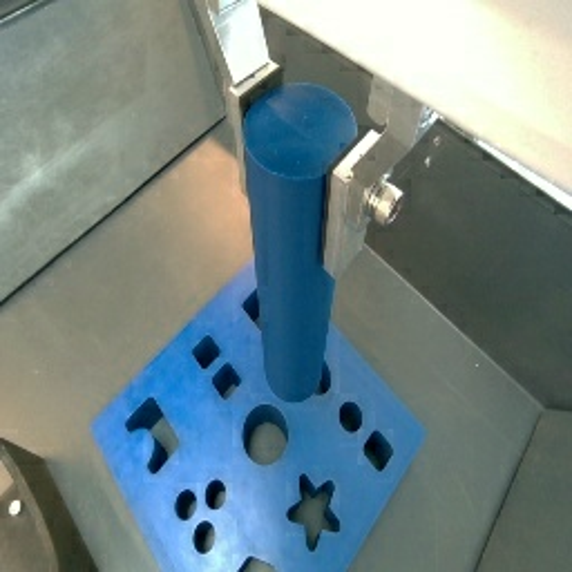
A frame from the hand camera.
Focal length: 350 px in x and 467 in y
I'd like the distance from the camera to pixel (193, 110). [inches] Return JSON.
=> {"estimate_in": 21.7}
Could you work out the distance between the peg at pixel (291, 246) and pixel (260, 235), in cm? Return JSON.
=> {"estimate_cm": 1.4}
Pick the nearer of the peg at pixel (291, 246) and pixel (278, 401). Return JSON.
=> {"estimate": "peg at pixel (291, 246)"}
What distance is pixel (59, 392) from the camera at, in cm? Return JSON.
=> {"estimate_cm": 39.5}
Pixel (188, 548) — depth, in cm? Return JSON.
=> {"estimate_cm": 28.7}
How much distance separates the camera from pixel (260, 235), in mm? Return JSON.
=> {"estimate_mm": 135}
